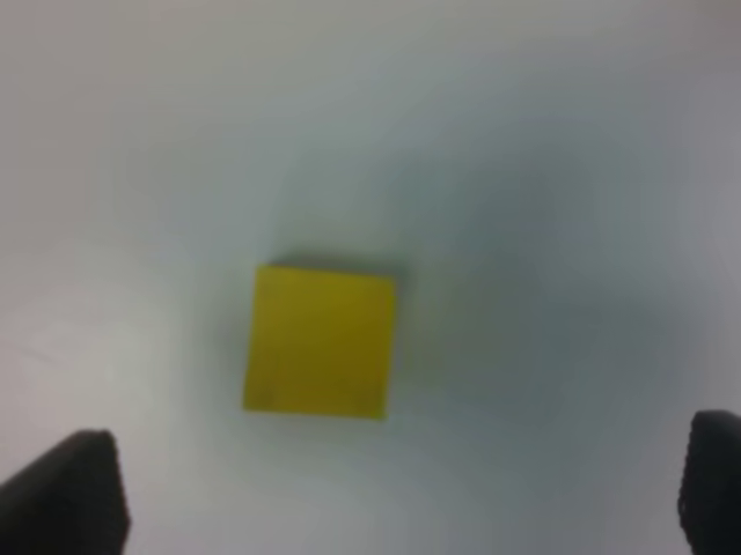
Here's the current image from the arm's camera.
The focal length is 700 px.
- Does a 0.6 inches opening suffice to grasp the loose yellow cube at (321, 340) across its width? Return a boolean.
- false
